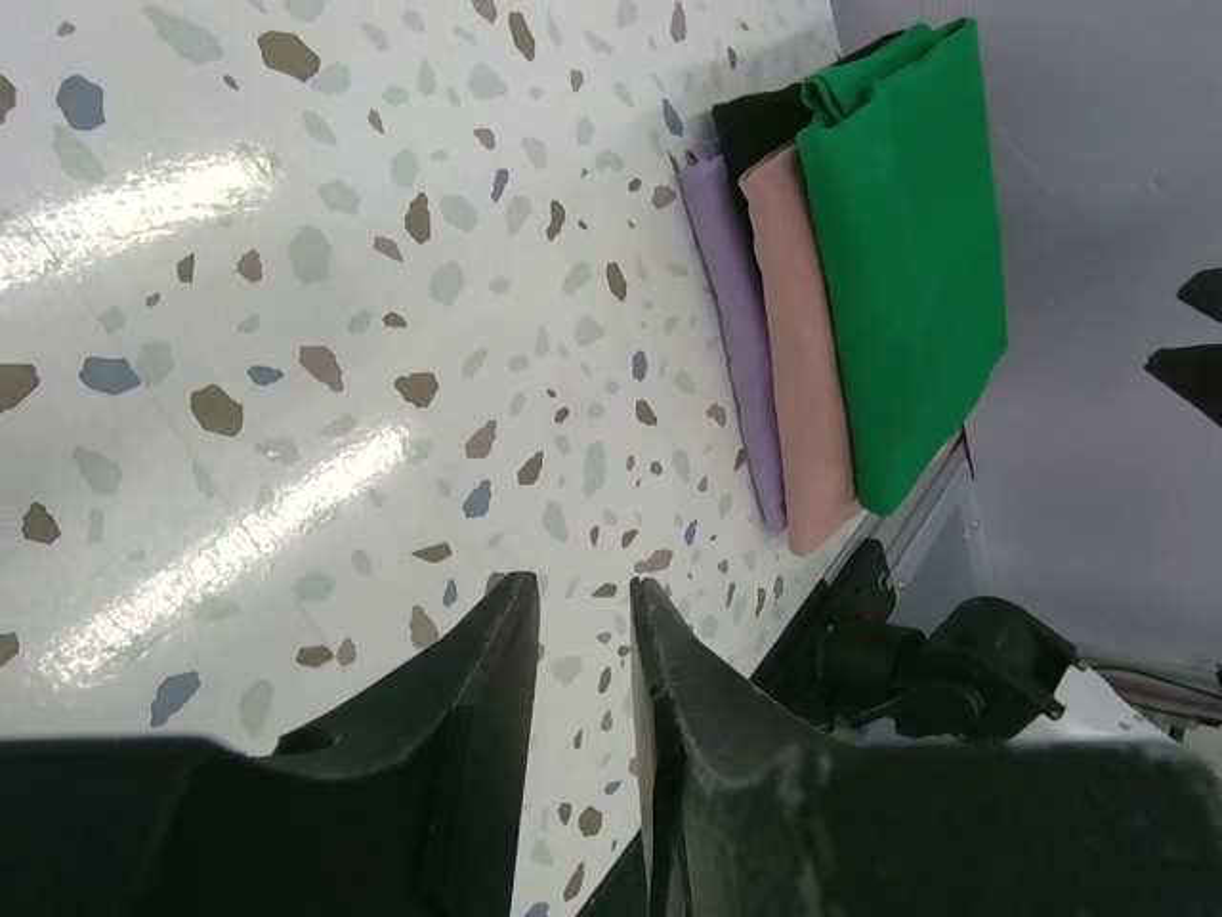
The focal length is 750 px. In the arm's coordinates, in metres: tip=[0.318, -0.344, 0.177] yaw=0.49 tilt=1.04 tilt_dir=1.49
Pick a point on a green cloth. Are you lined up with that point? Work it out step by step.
Green cloth: pixel (892, 148)
Where the gripper would land if lowered vertically: (278, 520)
Error right in the picture ≈ 0.276 m
Error up in the picture ≈ 0.185 m
Picture right, in the arm's axes = (cos(yaw), sin(yaw)) = (cos(0.49), sin(0.49)) = (0.882, 0.471)
Picture up, in the arm's axes = (-sin(yaw), cos(yaw)) = (-0.471, 0.882)
Move = error right × picture right + error up × picture up = 0.276 × (0.882, 0.471) + 0.185 × (-0.471, 0.882) = (0.156, 0.293) m
New position = tip + move = (0.318, -0.344) + (0.156, 0.293) = (0.474, -0.051) m
Length of the move = √(0.156² + 0.293²) = 0.332 m
Lined up (within 0.02 m)? 0.332 ≥ 0.02, so no
